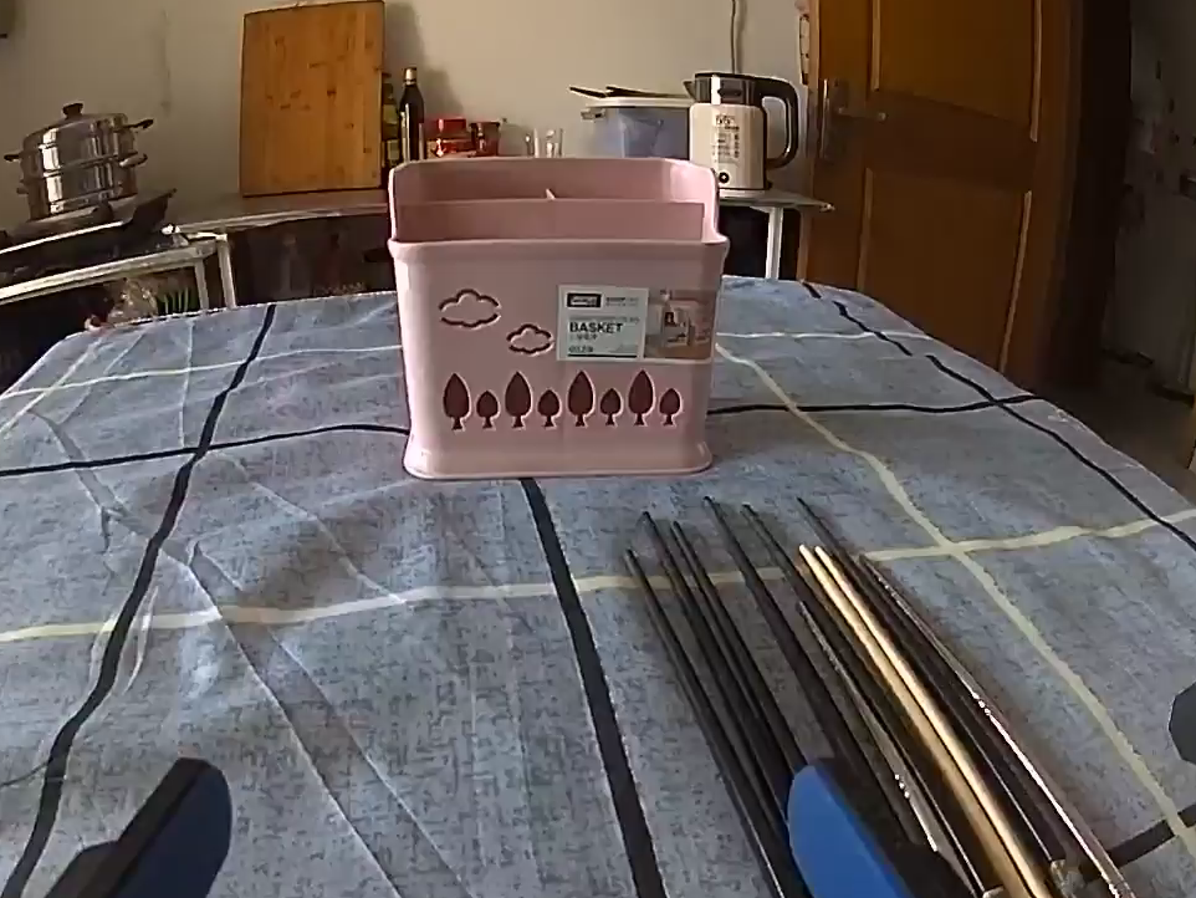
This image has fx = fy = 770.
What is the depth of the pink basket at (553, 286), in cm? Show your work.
Real size ≈ 13.7 cm
Edges: (401, 319), (714, 313)
Size in the image = √((714 - 401)² + (319 - 313)²) = 313 px
Distance from the camera = focal length × real size / size in the image = 770 × 13.7 / 313 = 33.7 cm
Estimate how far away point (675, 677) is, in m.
0.234
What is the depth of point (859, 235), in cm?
140.7
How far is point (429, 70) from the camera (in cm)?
143.4
